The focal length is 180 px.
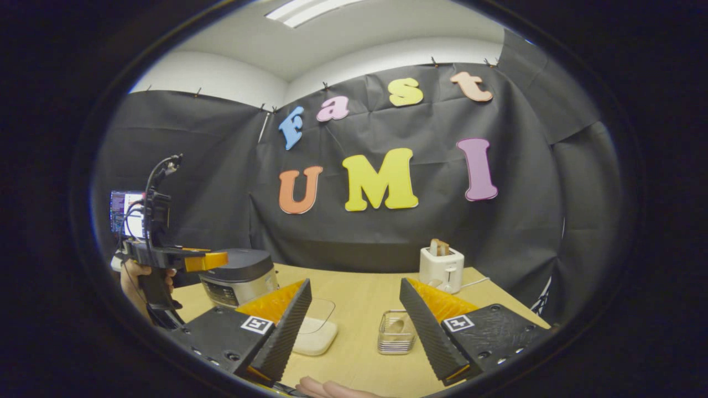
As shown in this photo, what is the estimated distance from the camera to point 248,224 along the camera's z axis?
3.867 ft

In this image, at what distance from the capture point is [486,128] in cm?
57.1

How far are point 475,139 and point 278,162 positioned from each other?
1.220 meters

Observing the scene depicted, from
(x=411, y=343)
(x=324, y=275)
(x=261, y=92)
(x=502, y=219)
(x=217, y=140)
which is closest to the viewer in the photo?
(x=411, y=343)

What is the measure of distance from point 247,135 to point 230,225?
85.4 centimetres

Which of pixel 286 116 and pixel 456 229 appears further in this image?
pixel 286 116

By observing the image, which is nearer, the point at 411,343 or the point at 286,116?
the point at 411,343

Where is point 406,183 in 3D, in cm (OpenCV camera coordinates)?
(24.8, -16.4, 77.4)

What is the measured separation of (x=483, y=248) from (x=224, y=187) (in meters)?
1.575

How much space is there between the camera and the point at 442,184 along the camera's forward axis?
0.698 meters

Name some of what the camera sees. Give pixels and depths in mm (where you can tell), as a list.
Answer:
- holder (396, 331)
- cooker (238, 276): 365 mm
- dish (315, 338): 315 mm

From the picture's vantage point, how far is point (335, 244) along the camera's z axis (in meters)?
0.919

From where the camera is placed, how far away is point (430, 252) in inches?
25.66

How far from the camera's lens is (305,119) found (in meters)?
1.130

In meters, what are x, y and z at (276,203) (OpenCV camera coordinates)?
(-0.483, -0.089, 1.117)

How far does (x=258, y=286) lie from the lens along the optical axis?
1.315 ft

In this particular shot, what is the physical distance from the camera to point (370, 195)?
85.4cm

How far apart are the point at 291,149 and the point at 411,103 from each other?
2.748 ft
